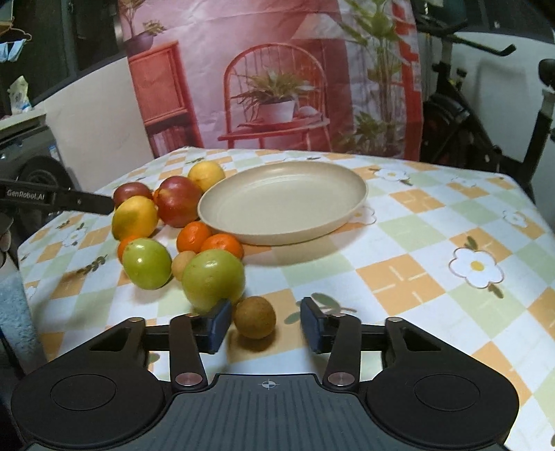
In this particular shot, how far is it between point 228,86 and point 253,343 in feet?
3.133

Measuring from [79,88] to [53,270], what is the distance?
1242 millimetres

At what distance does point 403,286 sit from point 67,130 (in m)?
1.585

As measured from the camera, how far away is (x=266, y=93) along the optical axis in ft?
2.888

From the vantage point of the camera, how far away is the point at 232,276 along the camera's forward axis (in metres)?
0.175

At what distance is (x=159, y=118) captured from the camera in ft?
2.818

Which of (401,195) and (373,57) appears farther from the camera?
(373,57)

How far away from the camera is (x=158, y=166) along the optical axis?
623 millimetres

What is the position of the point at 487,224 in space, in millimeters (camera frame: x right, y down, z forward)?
(252, -20, 214)

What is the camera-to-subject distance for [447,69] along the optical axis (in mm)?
770

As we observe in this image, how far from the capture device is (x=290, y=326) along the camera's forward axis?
17.0 cm

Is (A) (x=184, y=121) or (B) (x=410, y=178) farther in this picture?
(A) (x=184, y=121)

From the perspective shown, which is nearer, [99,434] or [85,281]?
[99,434]

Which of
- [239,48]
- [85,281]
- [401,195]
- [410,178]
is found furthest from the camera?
[239,48]

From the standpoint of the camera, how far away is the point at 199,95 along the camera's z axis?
843mm

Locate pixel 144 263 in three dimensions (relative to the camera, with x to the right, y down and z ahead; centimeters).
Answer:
(-10.3, 1.8, 20.5)

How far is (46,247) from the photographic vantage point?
357 millimetres

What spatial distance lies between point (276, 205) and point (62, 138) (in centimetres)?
144.5

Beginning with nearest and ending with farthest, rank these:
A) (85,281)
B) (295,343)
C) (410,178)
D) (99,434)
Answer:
(99,434) → (295,343) → (85,281) → (410,178)

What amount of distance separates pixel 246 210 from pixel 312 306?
0.213m

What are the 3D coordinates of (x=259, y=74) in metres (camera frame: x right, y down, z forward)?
(-0.022, -0.636, 0.834)

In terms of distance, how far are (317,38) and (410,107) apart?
538mm

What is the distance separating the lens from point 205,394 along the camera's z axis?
0.053m
